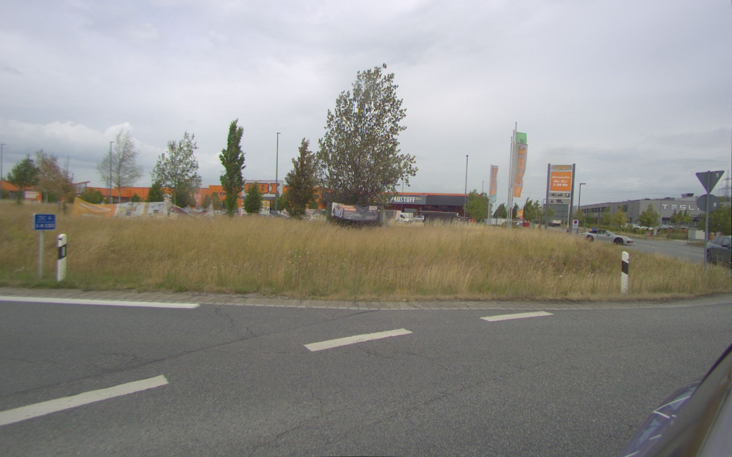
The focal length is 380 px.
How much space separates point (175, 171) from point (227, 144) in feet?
23.3

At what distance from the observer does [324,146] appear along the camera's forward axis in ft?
84.0

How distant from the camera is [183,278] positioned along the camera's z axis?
305 inches

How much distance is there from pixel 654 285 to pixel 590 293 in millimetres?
3138

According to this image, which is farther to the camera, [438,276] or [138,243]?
[138,243]

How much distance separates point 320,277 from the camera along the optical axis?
863 centimetres

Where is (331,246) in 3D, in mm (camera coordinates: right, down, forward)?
(-973, 687, 12233)

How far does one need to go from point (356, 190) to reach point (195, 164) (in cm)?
1345

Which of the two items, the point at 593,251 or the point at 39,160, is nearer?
the point at 593,251

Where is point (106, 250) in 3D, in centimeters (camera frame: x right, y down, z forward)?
(-829, 84, 1233)

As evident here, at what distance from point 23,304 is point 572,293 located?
32.0 feet

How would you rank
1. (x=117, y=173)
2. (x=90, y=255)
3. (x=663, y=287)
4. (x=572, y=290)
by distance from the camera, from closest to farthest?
(x=572, y=290)
(x=663, y=287)
(x=90, y=255)
(x=117, y=173)

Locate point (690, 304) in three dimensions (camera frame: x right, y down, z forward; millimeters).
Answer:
(6530, 1533, 7500)

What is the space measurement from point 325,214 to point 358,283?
15.3 m

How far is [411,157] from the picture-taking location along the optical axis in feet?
80.8

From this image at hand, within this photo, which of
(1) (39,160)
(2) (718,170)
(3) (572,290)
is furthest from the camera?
(1) (39,160)

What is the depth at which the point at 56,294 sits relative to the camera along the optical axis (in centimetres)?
653

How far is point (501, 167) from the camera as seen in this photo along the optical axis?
56.3 metres

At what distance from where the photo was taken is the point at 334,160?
2369 centimetres

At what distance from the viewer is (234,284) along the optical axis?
26.2ft

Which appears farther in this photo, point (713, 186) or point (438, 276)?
point (713, 186)

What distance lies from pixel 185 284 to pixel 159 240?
694 centimetres

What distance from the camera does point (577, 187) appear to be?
35892 millimetres
